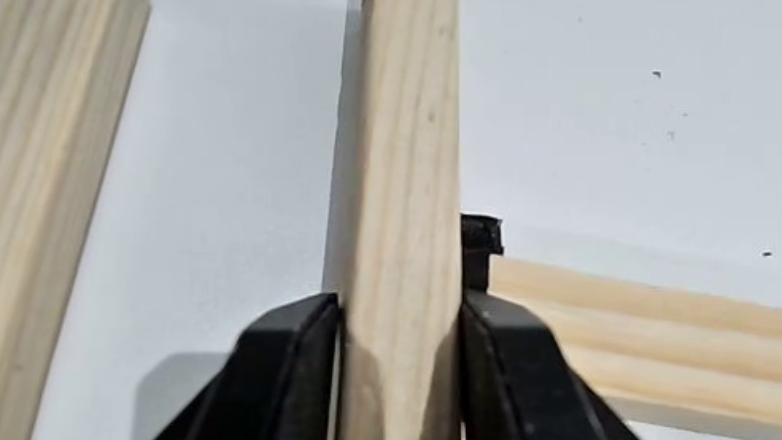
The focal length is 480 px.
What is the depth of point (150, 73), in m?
0.141
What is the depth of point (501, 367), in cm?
6.8
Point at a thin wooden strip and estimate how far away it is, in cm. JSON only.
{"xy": [712, 356], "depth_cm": 12.0}
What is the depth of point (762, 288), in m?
0.147
